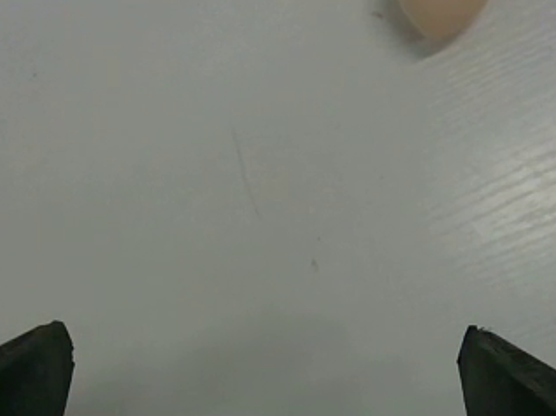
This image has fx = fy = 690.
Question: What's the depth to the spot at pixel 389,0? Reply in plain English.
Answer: The camera is 25.3 cm from the spot at pixel 389,0.

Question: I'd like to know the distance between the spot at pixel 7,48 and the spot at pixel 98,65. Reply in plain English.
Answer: Roughly 4.0 cm in a straight line.

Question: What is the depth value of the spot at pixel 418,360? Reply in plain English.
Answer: Somewhere near 23.7 cm.

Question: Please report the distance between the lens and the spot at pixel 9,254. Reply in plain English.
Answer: Estimated at 26.9 cm.

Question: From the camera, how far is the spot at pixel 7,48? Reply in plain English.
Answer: About 27.9 cm from the camera.

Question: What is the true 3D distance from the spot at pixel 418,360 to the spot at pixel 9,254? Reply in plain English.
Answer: Looks like 16.2 cm.

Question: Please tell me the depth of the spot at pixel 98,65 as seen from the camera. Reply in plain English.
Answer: Approximately 27.1 cm.

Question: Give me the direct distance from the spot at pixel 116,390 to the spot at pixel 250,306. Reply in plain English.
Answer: Best guess: 6.1 cm.

